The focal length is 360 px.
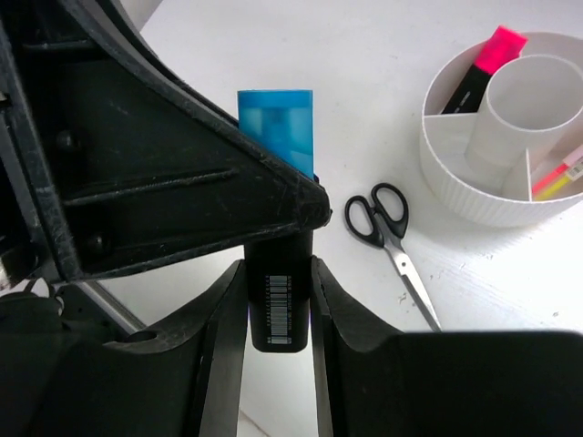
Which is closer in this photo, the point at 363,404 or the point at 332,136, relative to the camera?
the point at 363,404

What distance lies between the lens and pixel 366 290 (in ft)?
1.17

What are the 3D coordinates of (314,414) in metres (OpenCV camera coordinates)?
(0.020, 0.183, 0.338)

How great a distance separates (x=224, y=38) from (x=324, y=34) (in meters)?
0.15

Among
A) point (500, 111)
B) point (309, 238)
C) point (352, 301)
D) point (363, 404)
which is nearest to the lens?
point (363, 404)

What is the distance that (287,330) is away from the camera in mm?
147

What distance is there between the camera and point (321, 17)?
468mm

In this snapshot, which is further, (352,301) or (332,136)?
(332,136)

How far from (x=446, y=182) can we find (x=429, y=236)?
82mm

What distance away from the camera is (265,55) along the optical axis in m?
0.48

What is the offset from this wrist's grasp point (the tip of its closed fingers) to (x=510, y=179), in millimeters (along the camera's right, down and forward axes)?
(185, -53, 145)

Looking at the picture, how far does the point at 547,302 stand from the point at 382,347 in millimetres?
349

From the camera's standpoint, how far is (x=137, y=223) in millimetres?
110

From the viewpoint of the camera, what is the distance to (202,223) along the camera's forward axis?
115 millimetres

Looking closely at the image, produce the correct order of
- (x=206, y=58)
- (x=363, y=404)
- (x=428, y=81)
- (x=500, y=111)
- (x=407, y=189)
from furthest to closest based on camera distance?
(x=206, y=58) → (x=428, y=81) → (x=407, y=189) → (x=500, y=111) → (x=363, y=404)

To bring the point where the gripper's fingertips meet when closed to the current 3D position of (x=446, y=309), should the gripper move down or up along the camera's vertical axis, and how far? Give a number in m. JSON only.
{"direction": "down", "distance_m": 0.062}

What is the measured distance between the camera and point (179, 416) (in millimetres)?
61

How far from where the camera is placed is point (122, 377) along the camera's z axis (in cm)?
4.3

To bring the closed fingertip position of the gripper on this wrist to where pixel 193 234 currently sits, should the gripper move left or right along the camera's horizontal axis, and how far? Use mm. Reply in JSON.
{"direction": "left", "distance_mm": 27}

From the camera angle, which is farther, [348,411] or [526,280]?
[526,280]

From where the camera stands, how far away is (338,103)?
1.394 feet

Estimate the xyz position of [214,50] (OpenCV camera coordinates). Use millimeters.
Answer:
(-111, -242, 506)

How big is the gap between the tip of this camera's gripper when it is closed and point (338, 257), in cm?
23.2

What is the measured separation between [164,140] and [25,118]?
0.03m

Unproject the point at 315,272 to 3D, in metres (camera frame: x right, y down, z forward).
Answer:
(0.008, 0.018, 0.124)

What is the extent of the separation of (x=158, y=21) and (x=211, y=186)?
57.2 cm

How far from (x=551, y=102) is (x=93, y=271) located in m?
0.31
